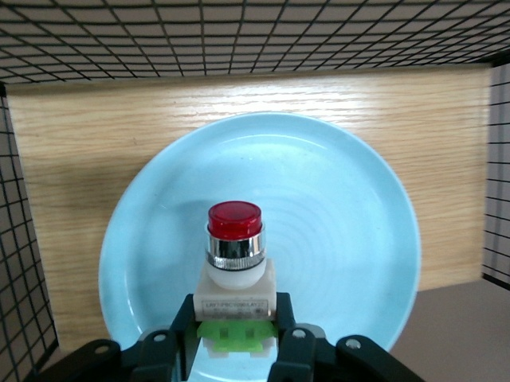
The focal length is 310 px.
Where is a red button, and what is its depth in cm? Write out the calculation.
Pixel: (234, 220)
Edge pixels: (209, 220), (260, 220)
Apparent span = 260 - 209 = 51 px
Real span: about 2.2 cm
Distance from the camera = focal length * real span / apparent span = 310 * 2.2 / 51 = 13.4 cm
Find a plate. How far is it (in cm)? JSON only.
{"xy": [339, 216], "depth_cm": 20.9}
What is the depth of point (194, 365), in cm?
19.8
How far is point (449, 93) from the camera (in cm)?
22.3
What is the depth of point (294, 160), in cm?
19.6
